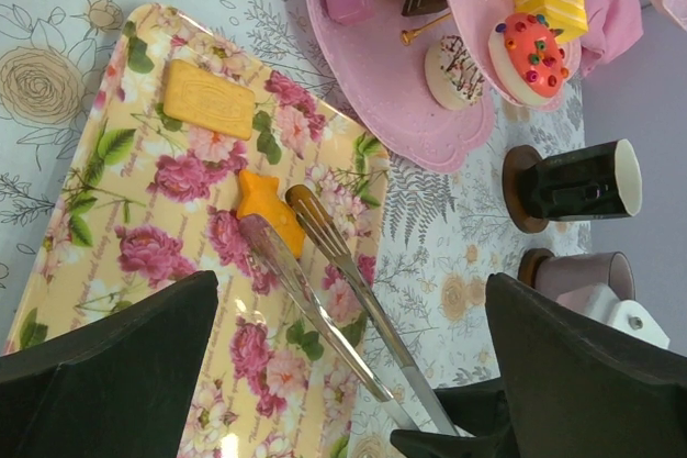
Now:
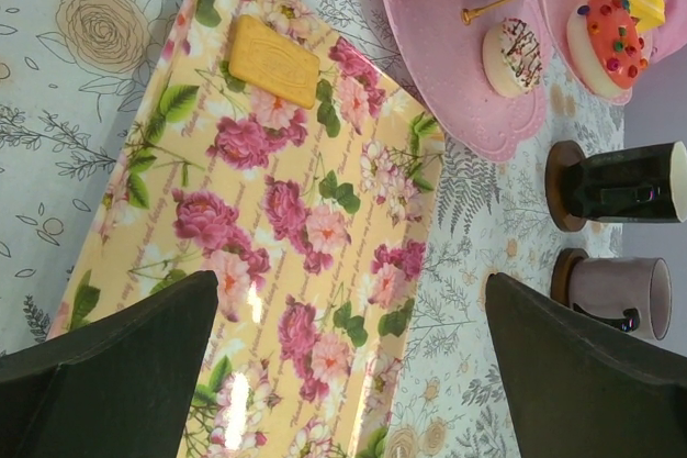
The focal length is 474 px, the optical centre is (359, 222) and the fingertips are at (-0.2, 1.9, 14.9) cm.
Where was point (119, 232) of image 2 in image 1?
[63, 270]
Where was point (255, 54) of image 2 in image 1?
[188, 94]
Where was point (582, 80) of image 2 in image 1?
[507, 92]
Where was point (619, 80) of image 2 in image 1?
[541, 90]
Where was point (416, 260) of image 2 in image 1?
[368, 274]
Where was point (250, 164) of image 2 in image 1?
[191, 196]
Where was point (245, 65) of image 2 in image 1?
[179, 106]
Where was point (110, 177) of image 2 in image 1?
[49, 221]
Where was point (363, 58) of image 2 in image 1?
[299, 88]
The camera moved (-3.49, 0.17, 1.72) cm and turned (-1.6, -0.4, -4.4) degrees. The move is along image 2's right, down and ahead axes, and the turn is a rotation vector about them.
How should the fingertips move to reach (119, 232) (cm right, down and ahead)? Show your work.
Match in image 1: (63, 270)
Lens distortion: small
Without the rotation = (63, 270) rotated by (1.6, 0.4, 4.4) degrees = (66, 234)
Shift in x = 66 − 119 = -53 px
Pixels from centre = 66 − 359 = -293 px
Depth = (focal length × move right − pixels from centre × move ahead) ÷ shift = (474 × (-3.49) − (-293) × 1.72) ÷ (-53) = (-1654.26 − (-503.96)) ÷ (-53) = -1150.3 ÷ (-53) = 21.7 cm
Right of the camera = (x − centre x) × depth ÷ focal length = (119 − 359) × 21.7 ÷ 474 = -11.0 cm
Down from the camera = (y − centre y) × depth ÷ focal length = (232 − 222) × 21.7 ÷ 474 = 0.5 cm
From the fingertips = (right, down, depth) − fingertips = (-11.0, 0.5, 21.7) − (-0.2, 1.9, 14.9) = (-10.8, -1.4, 6.8) cm
Between the fingers? no
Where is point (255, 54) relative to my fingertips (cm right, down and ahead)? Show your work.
Match in image 1: (188, 94)
Lens distortion: small
Without the rotation = (188, 94) rotated by (1.6, 0.4, 4.4) degrees = (201, 67)
Shift in x = 201 − 255 = -54 px
Pixels from centre = 201 − 359 = -158 px
Depth = (focal length × move right − pixels from centre × move ahead) ÷ shift = (474 × (-3.49) − (-158) × 1.72) ÷ (-54) = (-1654.26 − (-271.76)) ÷ (-54) = -1382.5 ÷ (-54) = 25.6 cm
Right of the camera ≈ -5.7 cm
Down from the camera ≈ -9.2 cm
From the fingertips = (right, down, depth) − fingertips = (-5.7, -9.2, 25.6) − (-0.2, 1.9, 14.9) = (-5.5, -11.1, 10.7) cm
Between the fingers? no
